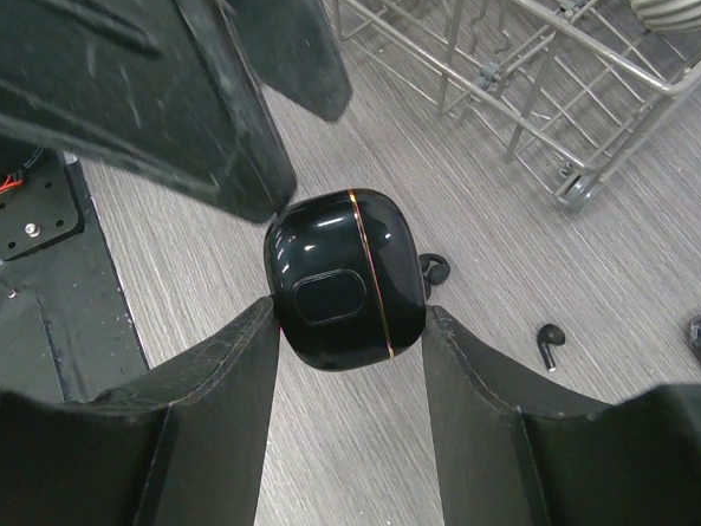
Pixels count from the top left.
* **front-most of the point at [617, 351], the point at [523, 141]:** point at [617, 351]
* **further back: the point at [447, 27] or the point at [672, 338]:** point at [447, 27]
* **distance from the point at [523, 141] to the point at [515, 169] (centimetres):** 2.7
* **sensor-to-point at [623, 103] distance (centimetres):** 38.3
